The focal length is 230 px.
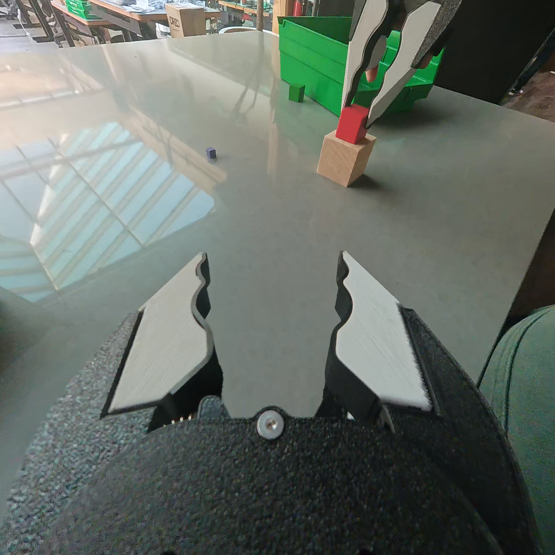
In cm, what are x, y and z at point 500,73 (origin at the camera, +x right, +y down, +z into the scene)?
(247.2, -226.4, 258.5)

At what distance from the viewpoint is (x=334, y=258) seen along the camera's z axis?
245mm

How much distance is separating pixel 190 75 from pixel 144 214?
1.628ft

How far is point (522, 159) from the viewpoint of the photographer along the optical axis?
409 millimetres

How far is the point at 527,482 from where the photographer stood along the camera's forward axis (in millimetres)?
133

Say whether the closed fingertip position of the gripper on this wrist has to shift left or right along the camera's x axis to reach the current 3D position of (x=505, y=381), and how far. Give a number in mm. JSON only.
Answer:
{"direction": "right", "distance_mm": 169}

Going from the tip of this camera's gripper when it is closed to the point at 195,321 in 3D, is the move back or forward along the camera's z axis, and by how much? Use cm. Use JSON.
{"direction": "back", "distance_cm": 6.9}

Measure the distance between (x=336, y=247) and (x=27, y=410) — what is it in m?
0.276

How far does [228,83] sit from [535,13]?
12.129ft

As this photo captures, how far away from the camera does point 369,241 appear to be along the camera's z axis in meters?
0.264

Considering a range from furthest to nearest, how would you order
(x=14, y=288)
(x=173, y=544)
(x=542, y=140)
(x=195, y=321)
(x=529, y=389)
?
(x=542, y=140) → (x=14, y=288) → (x=529, y=389) → (x=195, y=321) → (x=173, y=544)

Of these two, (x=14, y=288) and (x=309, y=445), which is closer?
(x=309, y=445)

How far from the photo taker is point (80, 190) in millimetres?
281

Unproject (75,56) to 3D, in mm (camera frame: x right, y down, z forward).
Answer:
(-495, -543, 571)

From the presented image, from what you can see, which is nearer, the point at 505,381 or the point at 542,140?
the point at 505,381

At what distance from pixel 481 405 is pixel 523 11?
12.941 feet

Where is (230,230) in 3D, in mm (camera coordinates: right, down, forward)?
(-53, -53, 259)

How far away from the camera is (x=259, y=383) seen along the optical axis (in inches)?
6.68

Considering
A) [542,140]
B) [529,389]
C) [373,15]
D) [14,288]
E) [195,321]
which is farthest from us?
[542,140]

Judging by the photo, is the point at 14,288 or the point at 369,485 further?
the point at 14,288

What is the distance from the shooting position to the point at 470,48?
2.203 m

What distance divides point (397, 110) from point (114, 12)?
116.64 inches

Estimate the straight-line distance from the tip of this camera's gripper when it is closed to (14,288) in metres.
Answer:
0.232

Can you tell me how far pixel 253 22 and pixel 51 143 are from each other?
5.414 meters

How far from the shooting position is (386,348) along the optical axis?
0.246 feet

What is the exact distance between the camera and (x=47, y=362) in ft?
0.549

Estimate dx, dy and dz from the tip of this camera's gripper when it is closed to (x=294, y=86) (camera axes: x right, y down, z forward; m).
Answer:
(0.035, -0.378, 0.326)
